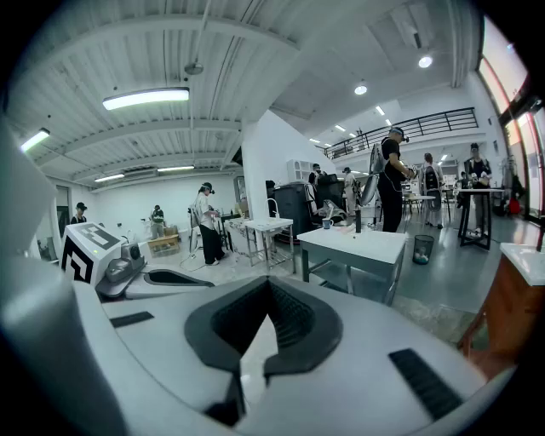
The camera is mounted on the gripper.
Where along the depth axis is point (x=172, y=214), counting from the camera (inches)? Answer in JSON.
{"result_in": 171}
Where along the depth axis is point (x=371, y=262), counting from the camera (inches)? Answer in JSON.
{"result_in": 21}
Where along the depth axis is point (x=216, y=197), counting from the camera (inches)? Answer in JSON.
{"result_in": 202}
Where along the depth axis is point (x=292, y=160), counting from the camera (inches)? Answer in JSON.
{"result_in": 136}
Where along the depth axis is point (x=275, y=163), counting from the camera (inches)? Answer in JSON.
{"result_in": 131}
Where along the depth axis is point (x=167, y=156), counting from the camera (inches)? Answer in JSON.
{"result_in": 119}
